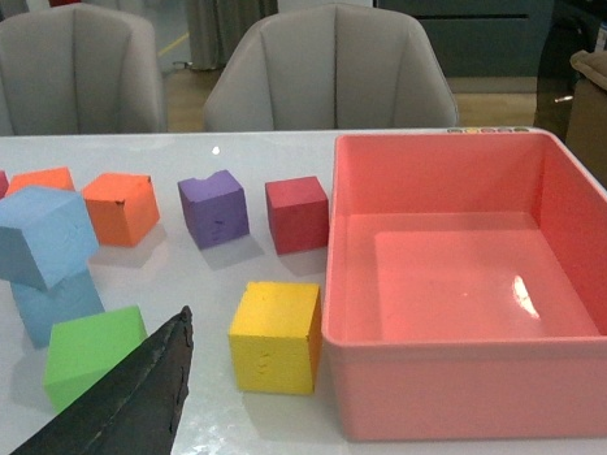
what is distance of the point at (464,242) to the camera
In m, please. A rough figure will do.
Around 0.57 meters.

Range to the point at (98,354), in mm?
Around 377 millimeters.

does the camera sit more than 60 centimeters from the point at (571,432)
Nope.

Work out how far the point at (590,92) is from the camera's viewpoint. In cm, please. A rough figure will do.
Around 156 centimeters.

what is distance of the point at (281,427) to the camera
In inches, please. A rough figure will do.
Around 16 inches.

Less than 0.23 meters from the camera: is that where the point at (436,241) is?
Nope.

